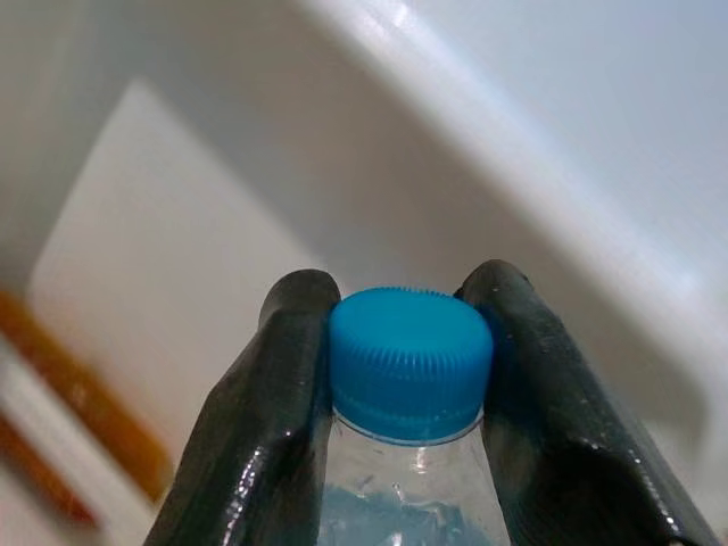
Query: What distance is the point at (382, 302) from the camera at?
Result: 0.080 m
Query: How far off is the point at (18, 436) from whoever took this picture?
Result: 0.239 m
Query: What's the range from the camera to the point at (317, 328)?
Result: 0.071 m
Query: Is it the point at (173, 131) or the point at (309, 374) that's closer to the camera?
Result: the point at (309, 374)
